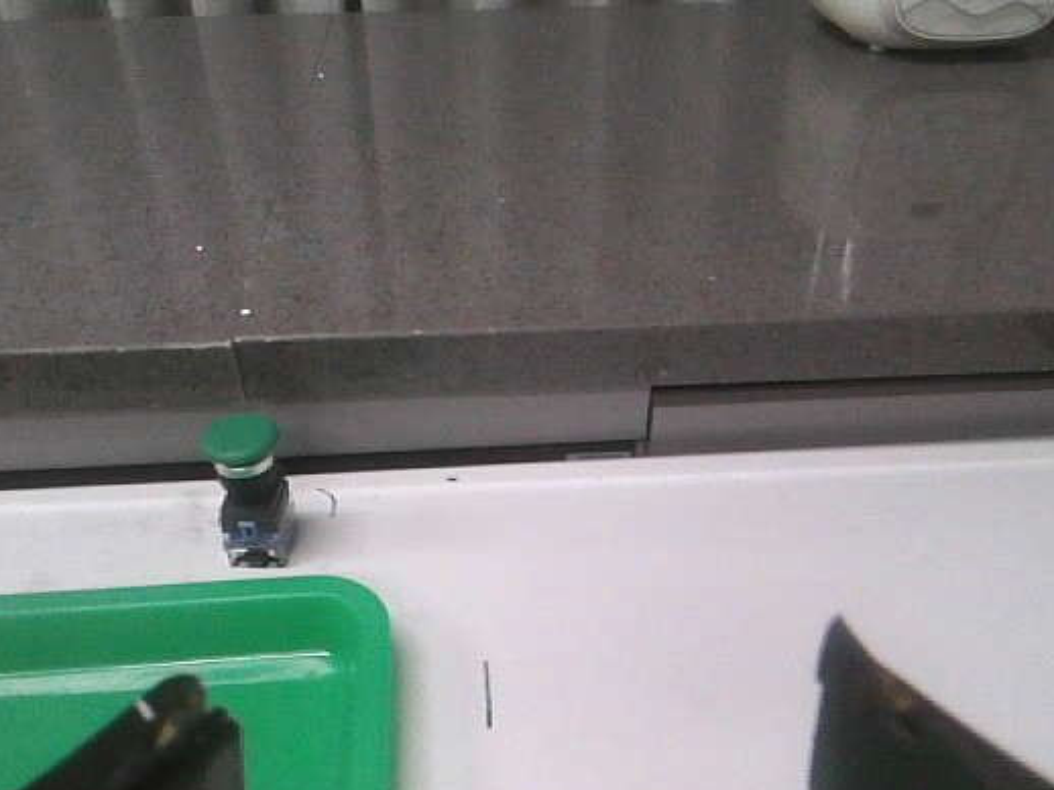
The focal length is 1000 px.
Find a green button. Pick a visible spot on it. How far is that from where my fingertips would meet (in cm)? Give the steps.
Where the fingertips would meet: at (523, 740), depth ≈ 11.7 cm
Green button: at (241, 438), depth ≈ 49.2 cm
Ahead = object depth − fingertip depth = 49.2 − 11.7 = 37.5 cm
Right of the fingertips ≈ -12.9 cm
Down from the fingertips ≈ -4.5 cm
Straight-line distance = √(ahead² + right² + down²) = √(37.5² + (-12.9)² + (-4.5)²) = 39.9 cm
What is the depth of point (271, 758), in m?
0.43
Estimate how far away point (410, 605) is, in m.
0.51
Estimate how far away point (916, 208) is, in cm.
64.0
